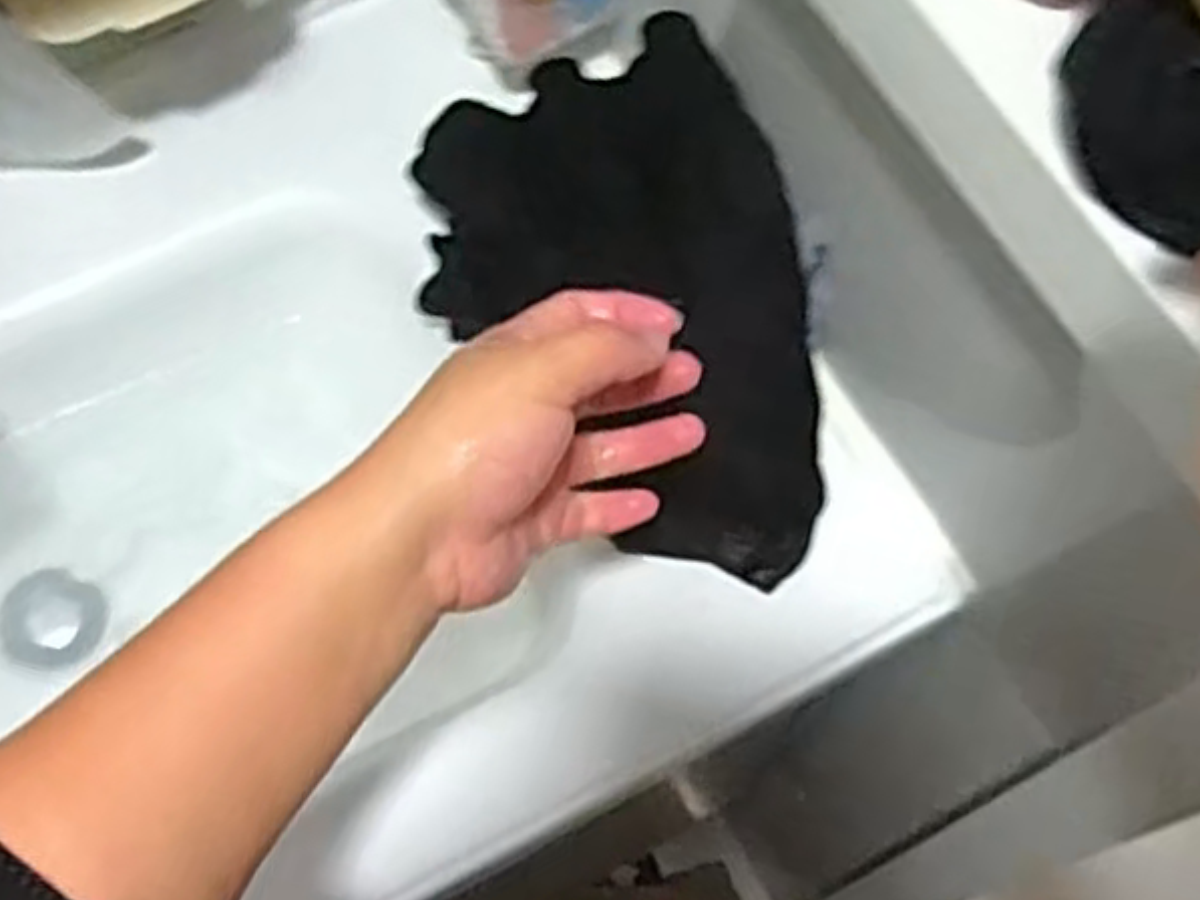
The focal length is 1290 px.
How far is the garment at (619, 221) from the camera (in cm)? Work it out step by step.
Edge pixels: (666, 12), (669, 560)
True size: about 25.5 cm
Size in the image = sqrt((669 - 666)^2 + (560 - 12)^2) = 548 px
Distance = focal length * true size / size in the image = 1290 * 25.5 / 548 = 60.0 cm
